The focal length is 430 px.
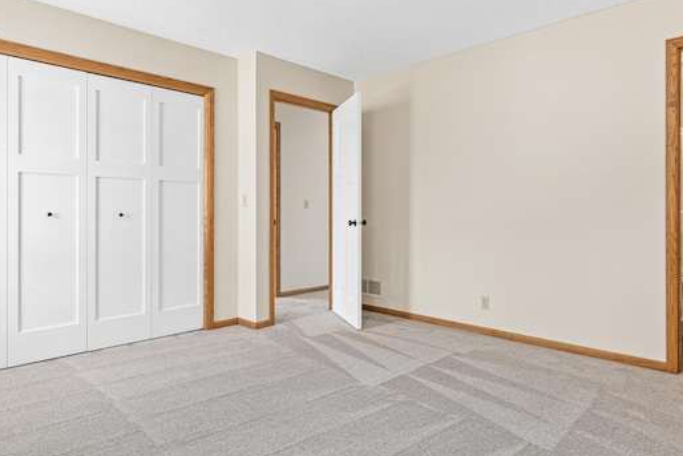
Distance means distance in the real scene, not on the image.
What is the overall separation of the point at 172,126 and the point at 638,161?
344 cm

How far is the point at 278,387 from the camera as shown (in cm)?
248

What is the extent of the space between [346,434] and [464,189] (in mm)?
2405

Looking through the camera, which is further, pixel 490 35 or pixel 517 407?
pixel 490 35

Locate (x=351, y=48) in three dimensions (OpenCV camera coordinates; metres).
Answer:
(0.09, -1.53, 3.64)

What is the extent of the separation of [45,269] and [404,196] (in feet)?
9.70

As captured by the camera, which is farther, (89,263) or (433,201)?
(433,201)

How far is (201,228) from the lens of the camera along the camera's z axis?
3745 millimetres

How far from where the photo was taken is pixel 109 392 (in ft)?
7.92

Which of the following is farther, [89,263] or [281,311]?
[281,311]

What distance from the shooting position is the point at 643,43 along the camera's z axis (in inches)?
109

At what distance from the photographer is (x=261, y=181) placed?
3.83m

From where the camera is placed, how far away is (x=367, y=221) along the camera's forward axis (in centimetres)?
453

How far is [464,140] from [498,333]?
1.63m

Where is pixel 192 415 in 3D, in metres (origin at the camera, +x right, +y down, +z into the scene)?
(-0.73, 0.91, 2.14)

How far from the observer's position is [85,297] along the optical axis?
123 inches

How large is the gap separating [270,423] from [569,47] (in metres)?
3.16

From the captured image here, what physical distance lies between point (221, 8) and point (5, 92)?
1468mm

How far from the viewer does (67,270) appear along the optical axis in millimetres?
3031

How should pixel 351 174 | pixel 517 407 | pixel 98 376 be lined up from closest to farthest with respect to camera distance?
pixel 517 407
pixel 98 376
pixel 351 174

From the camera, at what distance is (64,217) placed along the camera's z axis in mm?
3011

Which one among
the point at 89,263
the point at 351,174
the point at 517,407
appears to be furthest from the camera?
the point at 351,174

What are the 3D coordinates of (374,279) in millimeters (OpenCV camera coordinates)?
(340, 537, 4518)
